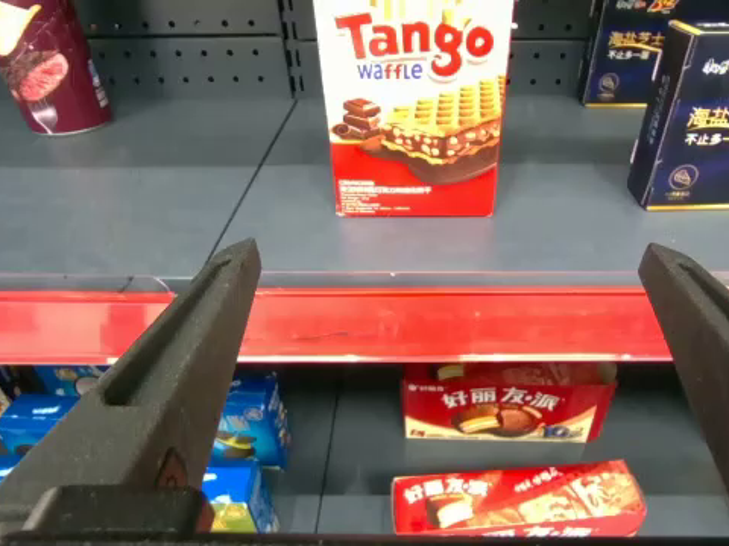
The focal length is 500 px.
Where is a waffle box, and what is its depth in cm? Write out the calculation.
Position in the image: (412, 53)
Edge pixels: (327, 108), (501, 108)
Apparent span = 501 - 327 = 174 px
Actual span ≈ 10.4 cm
Depth = focal length × actual span / apparent span = 500 × 10.4 / 174 = 29.9 cm
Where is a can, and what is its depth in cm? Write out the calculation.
Position in the image: (31, 29)
Edge pixels: (3, 75), (85, 41)
Apparent span = √((85 - 3)² + (75 - 41)²) = 89 px
Actual span ≈ 6.7 cm
Depth = focal length × actual span / apparent span = 500 × 6.7 / 89 = 37.6 cm
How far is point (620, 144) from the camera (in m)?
0.428
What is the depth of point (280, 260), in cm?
29.3
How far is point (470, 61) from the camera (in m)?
0.280
